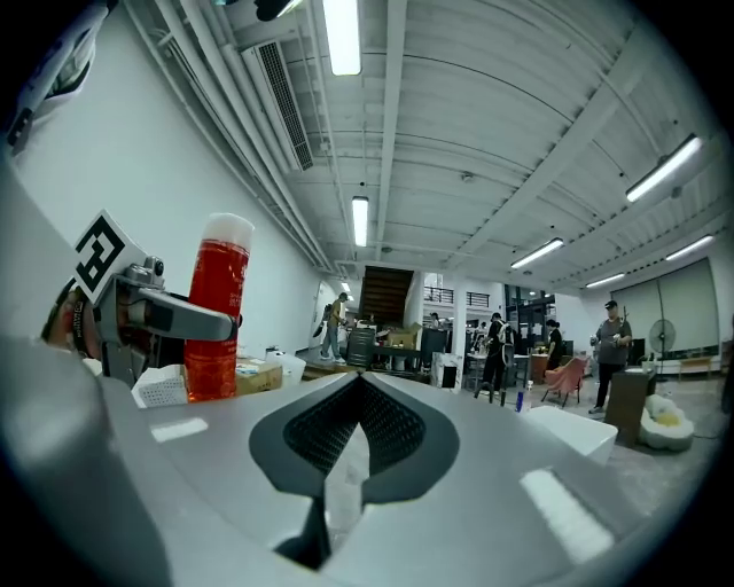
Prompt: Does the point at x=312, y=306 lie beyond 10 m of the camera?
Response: no

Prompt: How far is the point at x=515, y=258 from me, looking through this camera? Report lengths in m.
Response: 3.0 m

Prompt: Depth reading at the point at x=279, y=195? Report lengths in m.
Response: 1.9 m

